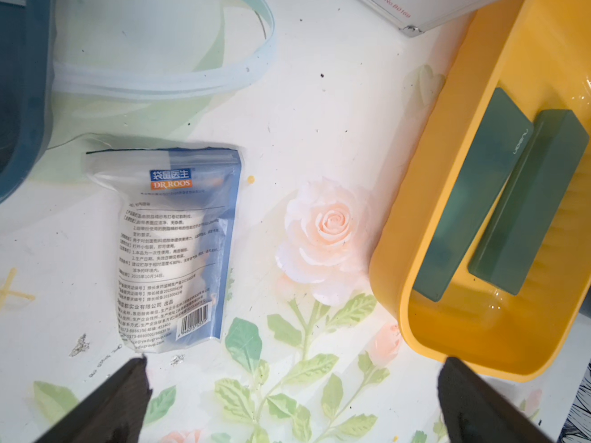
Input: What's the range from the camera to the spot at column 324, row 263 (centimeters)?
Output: 28.7
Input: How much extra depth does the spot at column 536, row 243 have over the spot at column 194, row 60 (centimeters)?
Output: 14.0
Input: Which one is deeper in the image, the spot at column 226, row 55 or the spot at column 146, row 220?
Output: spot at column 226, row 55
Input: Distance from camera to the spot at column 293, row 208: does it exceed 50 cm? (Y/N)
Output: N
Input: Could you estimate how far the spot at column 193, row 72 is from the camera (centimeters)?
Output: 21.2
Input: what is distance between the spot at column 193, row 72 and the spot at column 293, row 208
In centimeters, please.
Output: 12.5
